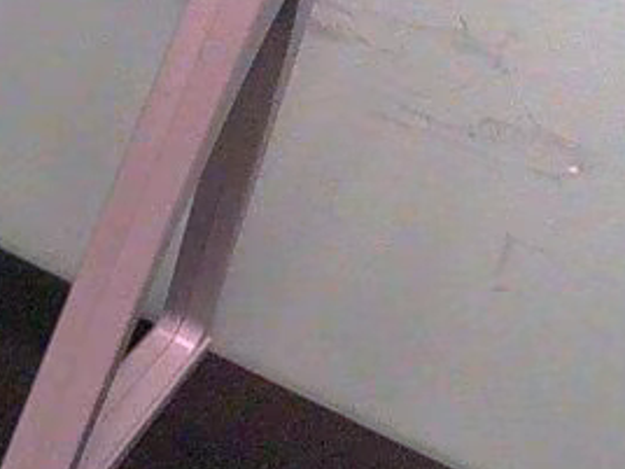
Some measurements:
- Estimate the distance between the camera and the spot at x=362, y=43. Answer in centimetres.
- 39.6 centimeters
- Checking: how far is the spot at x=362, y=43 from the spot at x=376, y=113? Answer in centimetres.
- 3.1 centimeters
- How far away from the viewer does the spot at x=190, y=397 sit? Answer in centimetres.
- 40.5 centimeters
